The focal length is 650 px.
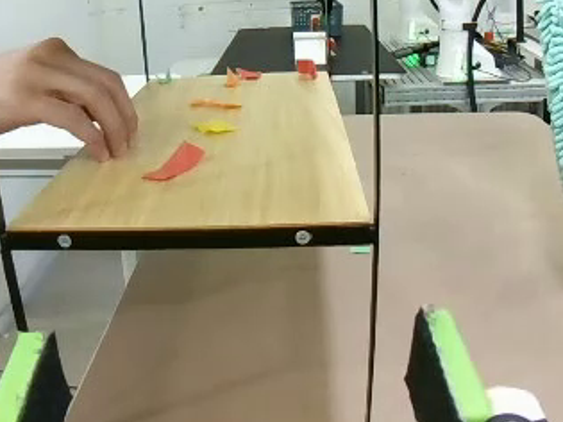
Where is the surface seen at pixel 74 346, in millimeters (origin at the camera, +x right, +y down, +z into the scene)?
(-605, 413, 1838)

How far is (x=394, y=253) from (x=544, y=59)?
257 mm

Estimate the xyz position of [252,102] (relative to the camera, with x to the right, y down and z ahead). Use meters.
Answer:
(-0.024, -0.094, 0.562)

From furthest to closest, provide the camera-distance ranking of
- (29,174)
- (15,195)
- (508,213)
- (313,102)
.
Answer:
1. (15,195)
2. (29,174)
3. (508,213)
4. (313,102)

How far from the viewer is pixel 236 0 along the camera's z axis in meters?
3.39

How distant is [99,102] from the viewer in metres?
0.42

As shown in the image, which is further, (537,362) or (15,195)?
(15,195)

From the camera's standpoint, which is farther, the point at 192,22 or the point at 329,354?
the point at 192,22

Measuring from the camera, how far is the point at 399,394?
0.45 m

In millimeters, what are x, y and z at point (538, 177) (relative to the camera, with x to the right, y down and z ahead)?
(342, -37, 814)

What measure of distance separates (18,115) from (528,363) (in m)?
0.41

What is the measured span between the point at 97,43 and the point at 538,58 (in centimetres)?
216.8

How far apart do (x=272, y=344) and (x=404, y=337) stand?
0.347ft

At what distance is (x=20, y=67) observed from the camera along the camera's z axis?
0.40 metres

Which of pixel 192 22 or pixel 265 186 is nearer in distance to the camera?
pixel 265 186

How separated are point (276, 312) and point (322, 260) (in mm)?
100

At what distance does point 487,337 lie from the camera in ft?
1.66

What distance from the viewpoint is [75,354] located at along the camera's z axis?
1801 millimetres

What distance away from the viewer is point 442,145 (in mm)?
939

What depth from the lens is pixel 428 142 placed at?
963 mm

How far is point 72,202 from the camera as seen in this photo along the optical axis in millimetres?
358

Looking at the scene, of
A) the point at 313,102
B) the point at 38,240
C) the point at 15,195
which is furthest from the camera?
the point at 15,195

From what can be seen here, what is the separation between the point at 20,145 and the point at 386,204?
25.03 inches
